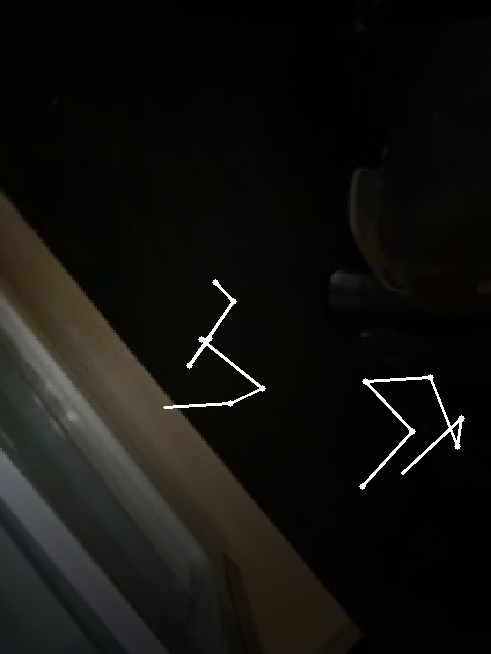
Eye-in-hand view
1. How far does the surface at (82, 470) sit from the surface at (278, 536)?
19.4 centimetres
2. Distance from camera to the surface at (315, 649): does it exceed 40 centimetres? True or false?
true
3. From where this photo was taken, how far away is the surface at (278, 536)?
67.3 centimetres
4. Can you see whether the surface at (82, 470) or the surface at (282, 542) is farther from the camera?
the surface at (282, 542)
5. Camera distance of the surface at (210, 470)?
66.9 centimetres
